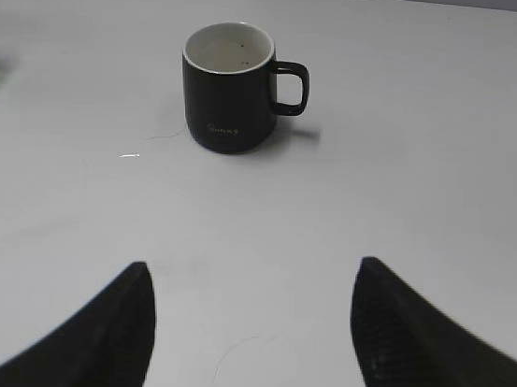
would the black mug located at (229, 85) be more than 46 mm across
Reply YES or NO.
YES

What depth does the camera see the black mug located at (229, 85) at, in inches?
14.6 in

